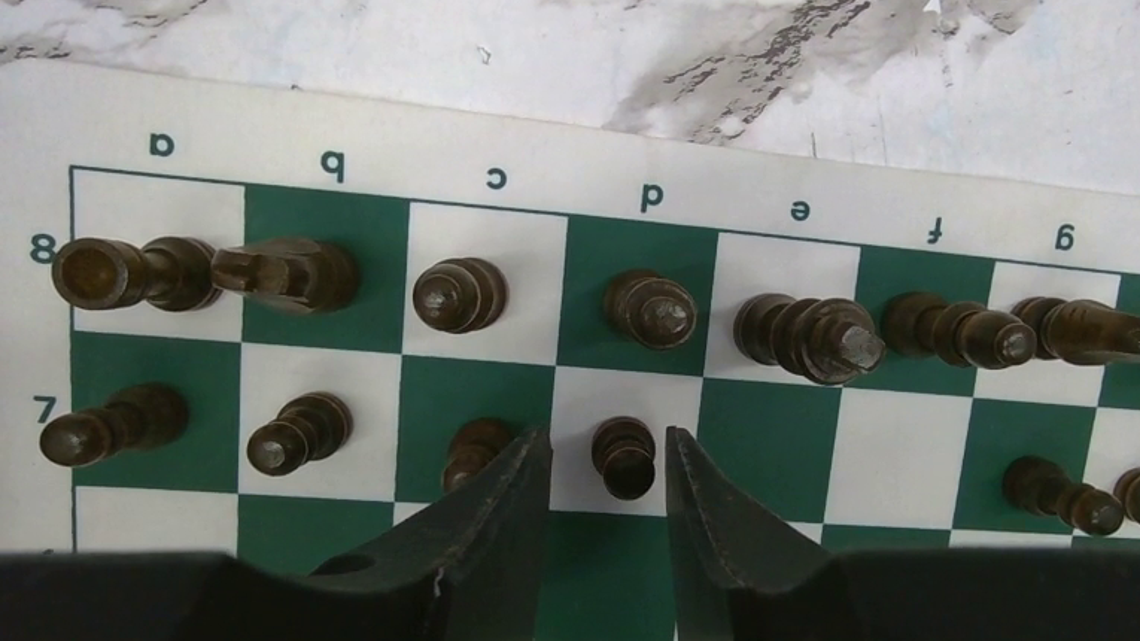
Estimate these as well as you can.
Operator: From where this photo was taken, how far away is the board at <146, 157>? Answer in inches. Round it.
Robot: Its depth is about 6 inches.
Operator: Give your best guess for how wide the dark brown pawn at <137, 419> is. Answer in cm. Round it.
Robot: Looks like 1 centimetre.
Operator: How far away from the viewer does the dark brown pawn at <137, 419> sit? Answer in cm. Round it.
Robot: Depth: 14 centimetres.
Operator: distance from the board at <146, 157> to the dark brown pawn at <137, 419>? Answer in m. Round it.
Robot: Somewhere around 0.06 metres.
